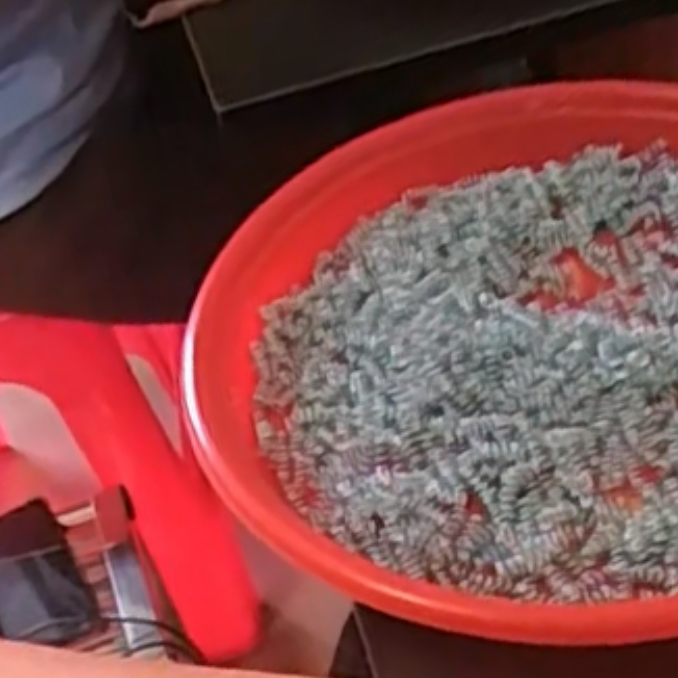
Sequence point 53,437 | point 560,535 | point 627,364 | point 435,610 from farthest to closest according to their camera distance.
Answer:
point 53,437 → point 627,364 → point 560,535 → point 435,610

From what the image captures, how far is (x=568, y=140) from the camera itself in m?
0.455

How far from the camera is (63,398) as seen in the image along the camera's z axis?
104.5cm

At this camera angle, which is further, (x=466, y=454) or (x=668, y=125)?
(x=668, y=125)

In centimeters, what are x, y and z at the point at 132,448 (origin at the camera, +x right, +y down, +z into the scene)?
(-19.3, 10.3, 110.1)

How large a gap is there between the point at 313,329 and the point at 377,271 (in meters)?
0.032

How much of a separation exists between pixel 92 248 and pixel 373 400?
569mm

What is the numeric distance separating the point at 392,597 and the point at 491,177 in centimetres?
20.3

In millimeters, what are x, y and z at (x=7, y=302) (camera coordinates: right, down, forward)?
(-258, -26, 936)

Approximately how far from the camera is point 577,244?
422 mm

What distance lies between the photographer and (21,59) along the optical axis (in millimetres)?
855

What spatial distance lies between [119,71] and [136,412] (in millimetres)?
323

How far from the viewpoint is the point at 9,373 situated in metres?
0.980

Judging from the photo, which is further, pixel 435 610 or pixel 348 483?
pixel 348 483

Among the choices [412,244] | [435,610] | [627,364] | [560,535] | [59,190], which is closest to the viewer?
[435,610]

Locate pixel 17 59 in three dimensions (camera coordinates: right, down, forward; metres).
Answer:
(-0.231, -0.199, 0.889)

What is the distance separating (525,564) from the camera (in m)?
0.321

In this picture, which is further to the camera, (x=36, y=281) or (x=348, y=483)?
(x=36, y=281)

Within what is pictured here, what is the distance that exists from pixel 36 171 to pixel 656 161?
572 mm

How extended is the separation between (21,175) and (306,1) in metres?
0.319

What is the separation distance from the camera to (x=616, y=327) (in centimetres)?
37.3

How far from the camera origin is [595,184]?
0.441 meters

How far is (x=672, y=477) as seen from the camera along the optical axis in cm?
33.6
